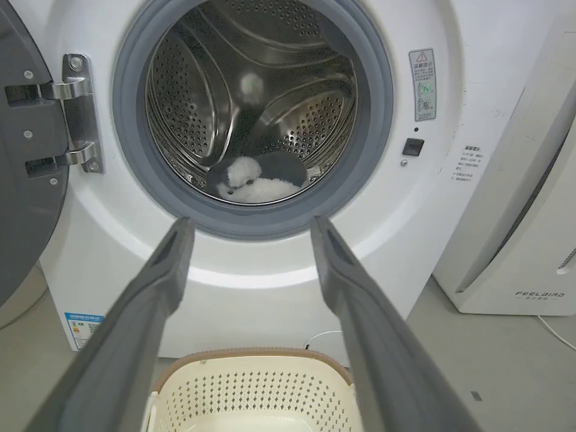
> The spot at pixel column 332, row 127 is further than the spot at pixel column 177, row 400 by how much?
about 30.2 centimetres
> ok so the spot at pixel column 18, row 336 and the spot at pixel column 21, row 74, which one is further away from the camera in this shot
the spot at pixel column 18, row 336
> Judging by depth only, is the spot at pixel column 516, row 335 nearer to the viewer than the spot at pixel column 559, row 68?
no
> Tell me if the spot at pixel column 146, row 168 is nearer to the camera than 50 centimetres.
yes
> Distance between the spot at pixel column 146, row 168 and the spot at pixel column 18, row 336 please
about 52.3 centimetres
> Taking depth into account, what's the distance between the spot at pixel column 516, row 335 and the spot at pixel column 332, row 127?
about 71.7 centimetres
